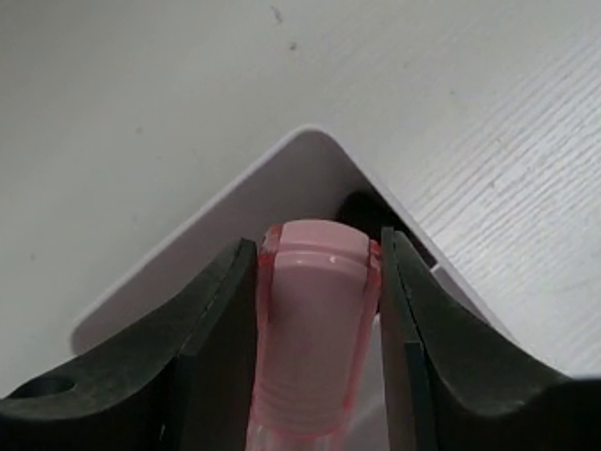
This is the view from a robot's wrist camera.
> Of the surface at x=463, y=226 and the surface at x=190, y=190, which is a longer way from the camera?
the surface at x=190, y=190
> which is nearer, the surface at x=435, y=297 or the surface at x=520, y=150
the surface at x=435, y=297
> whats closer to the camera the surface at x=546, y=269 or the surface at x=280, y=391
the surface at x=280, y=391
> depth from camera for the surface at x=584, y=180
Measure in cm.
about 28.5 centimeters
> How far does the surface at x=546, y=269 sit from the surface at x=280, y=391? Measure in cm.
about 16.7 centimeters
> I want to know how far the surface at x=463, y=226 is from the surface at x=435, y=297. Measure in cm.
about 20.0 centimeters
